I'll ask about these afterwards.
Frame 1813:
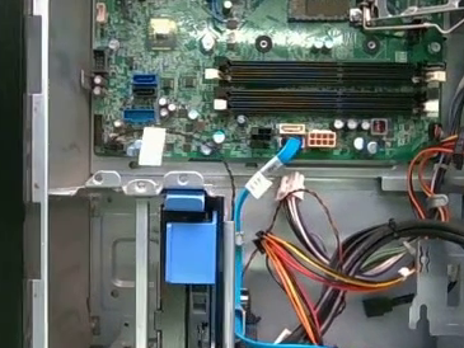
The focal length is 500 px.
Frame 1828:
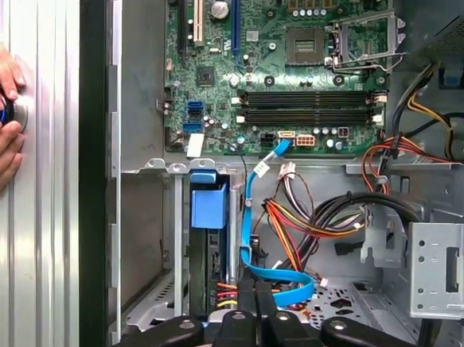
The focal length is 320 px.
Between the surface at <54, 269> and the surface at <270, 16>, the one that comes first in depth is the surface at <270, 16>.
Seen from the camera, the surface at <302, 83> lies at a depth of 339 mm.
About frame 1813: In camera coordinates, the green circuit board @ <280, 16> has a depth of 354 mm.
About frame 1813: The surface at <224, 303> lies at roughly 223 mm from the camera.
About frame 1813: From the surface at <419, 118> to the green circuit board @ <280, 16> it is 120 mm.
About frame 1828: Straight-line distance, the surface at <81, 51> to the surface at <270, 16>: 219 mm.
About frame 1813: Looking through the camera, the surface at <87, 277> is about 351 mm away.
